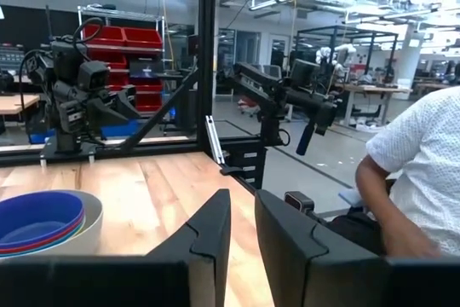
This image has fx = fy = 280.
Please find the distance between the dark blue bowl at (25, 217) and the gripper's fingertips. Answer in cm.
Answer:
~37.1 cm
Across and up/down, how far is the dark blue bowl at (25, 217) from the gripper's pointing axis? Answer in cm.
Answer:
left by 26.7 cm; down by 14.3 cm
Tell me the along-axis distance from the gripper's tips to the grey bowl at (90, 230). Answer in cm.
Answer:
~16.7 cm
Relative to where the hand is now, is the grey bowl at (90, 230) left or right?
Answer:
left
